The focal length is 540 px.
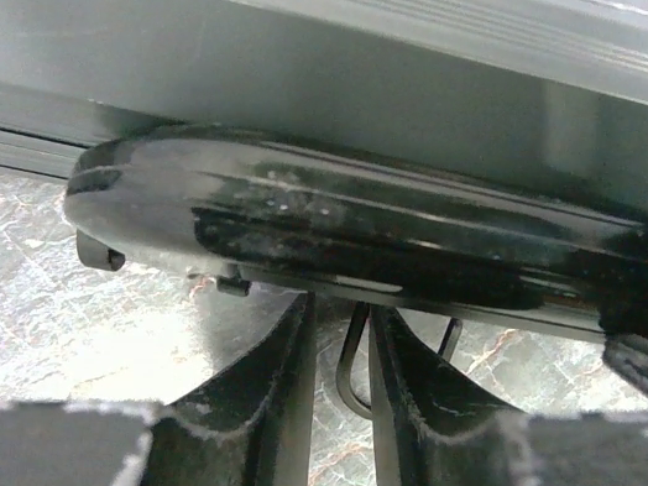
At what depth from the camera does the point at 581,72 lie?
6.4cm

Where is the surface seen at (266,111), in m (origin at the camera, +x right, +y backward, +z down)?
(-0.007, -0.071, -0.017)

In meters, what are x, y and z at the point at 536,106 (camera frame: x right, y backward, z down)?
(0.026, -0.065, -0.017)

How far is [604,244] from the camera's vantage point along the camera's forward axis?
0.229 ft

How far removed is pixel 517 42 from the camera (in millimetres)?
64

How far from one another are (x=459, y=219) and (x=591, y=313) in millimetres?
25

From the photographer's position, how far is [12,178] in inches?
5.86

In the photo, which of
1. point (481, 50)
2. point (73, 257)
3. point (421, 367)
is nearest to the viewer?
point (481, 50)

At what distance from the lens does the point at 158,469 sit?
0.032m

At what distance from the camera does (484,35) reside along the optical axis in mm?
64

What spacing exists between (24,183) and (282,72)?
11.2 centimetres

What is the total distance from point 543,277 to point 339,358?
0.300 ft

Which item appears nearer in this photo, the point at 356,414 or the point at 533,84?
the point at 533,84

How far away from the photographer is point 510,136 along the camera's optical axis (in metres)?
0.068

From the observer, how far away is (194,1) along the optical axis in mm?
64

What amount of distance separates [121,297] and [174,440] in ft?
0.401

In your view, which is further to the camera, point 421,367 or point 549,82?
point 421,367

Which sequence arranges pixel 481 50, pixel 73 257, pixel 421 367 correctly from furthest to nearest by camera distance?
1. pixel 73 257
2. pixel 421 367
3. pixel 481 50

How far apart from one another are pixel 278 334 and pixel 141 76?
0.197 ft

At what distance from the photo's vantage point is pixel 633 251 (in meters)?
0.070

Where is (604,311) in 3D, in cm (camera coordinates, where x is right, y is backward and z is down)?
(3.9, -7.3, 1.0)

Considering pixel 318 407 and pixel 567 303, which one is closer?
pixel 567 303
